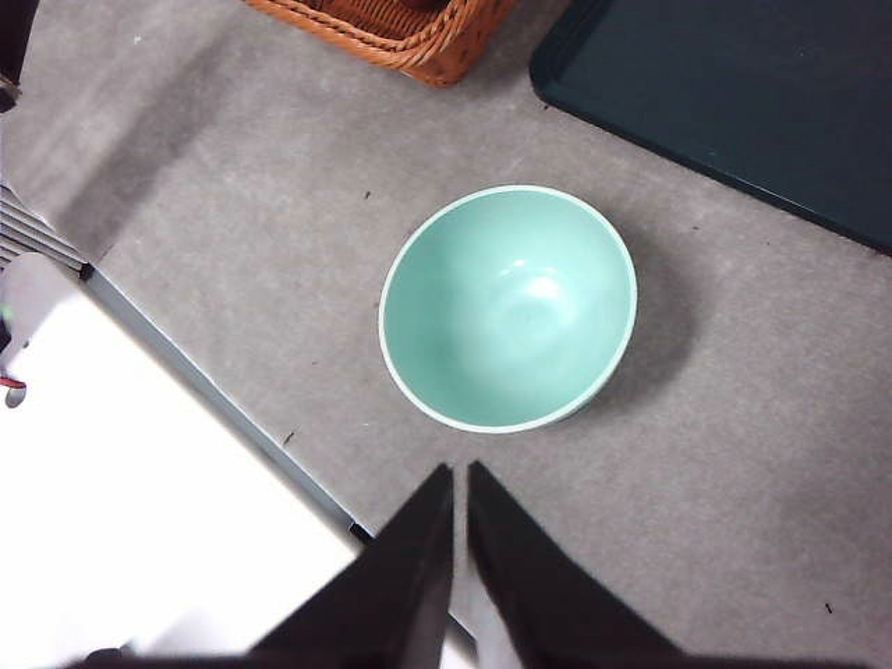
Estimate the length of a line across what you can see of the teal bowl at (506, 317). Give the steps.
Real size ≈ 12.3 cm
Edges: (379, 309), (634, 309)
Size in pixels = 634 - 379 = 255 px
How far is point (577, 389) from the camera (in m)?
0.282
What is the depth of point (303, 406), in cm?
36.5
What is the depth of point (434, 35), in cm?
34.2
